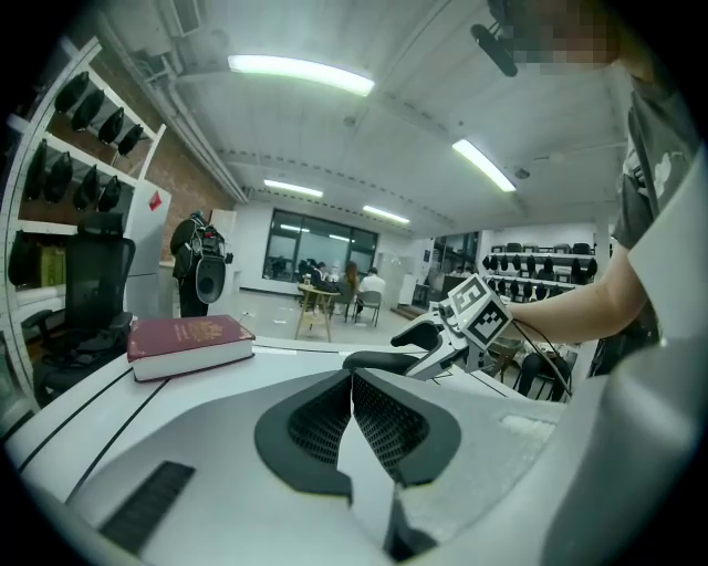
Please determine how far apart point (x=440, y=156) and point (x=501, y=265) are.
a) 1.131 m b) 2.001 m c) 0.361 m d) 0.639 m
b
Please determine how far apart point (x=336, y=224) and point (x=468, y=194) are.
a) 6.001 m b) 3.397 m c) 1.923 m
b
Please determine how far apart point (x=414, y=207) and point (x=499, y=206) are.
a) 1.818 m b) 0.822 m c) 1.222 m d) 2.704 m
a
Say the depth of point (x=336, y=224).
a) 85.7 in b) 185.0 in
b
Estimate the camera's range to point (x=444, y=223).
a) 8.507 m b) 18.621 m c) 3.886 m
c
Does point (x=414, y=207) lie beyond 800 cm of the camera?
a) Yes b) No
b
